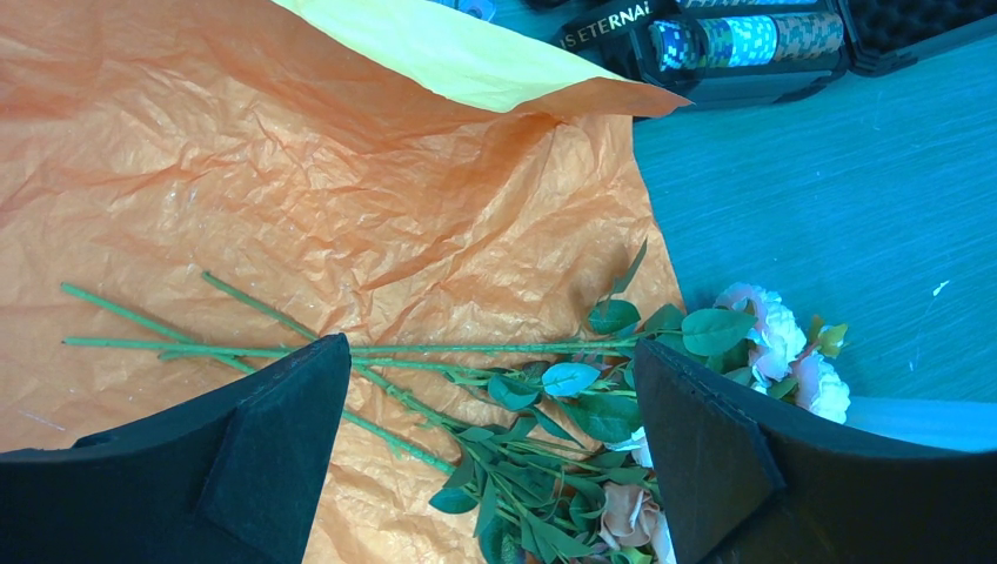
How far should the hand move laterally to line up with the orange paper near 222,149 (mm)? left: 186 millimetres
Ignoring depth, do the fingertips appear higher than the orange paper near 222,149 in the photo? no
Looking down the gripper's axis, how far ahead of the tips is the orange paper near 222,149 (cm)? 21.2 centimetres
